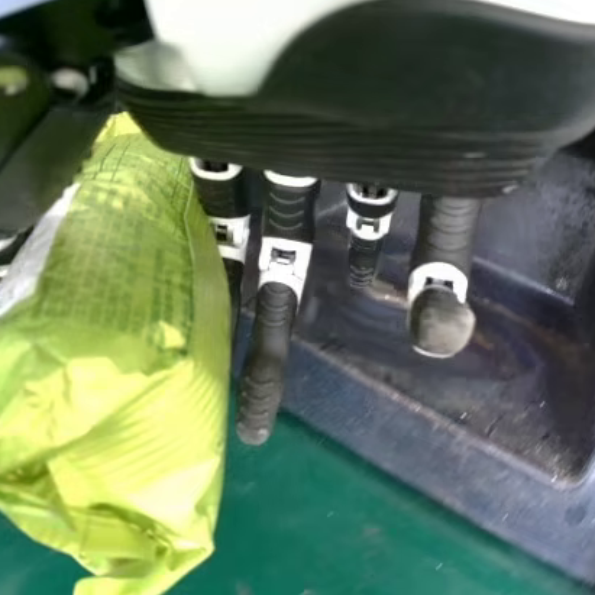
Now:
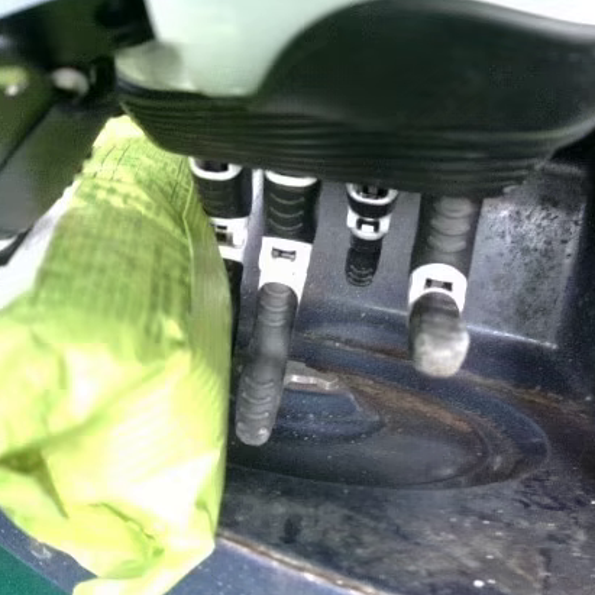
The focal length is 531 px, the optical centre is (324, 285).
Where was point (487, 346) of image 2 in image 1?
[523, 292]
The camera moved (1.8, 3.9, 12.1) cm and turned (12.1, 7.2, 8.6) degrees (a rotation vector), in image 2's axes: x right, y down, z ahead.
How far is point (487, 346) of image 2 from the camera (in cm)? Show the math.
In image 1: (523, 292)
Lens distortion: too large to triangulate
Estimated depth ≈ 34.5 cm
